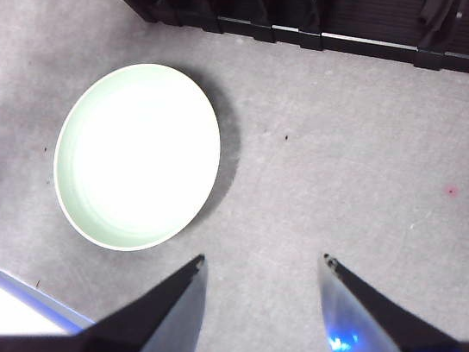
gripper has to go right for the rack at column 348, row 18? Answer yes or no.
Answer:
yes
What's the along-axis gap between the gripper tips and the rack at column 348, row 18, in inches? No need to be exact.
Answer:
12
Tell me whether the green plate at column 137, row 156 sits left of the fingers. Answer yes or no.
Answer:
yes
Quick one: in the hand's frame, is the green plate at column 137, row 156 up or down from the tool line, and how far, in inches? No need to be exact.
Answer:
down 2
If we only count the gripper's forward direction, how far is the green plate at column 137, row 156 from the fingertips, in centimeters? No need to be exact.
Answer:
31
